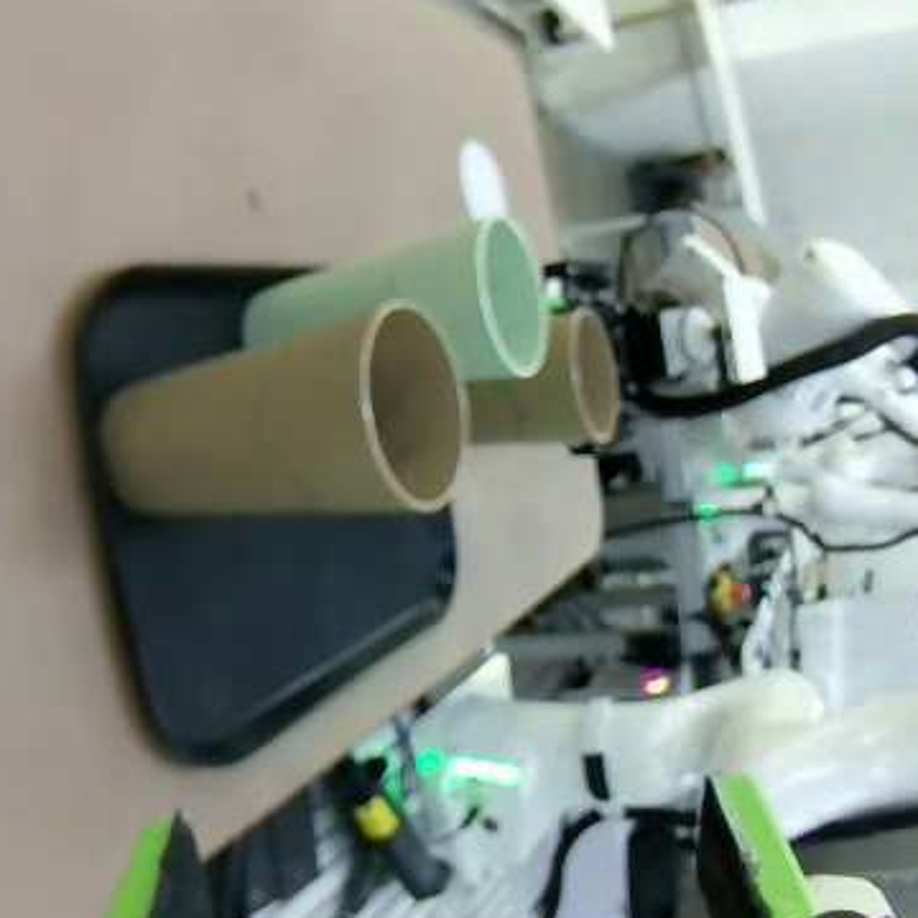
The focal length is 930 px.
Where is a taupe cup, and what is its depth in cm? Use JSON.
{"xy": [337, 416], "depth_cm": 35.0}
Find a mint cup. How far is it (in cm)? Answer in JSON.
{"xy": [473, 276], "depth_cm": 44.8}
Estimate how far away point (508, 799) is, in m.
0.944
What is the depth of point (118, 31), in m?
0.462
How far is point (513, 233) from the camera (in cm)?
49.5
